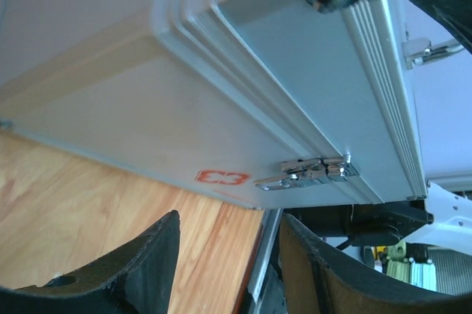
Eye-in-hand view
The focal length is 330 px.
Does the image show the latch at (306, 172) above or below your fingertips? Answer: above
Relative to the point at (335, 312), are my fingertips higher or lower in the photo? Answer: higher
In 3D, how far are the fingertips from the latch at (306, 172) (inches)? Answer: ~2 inches
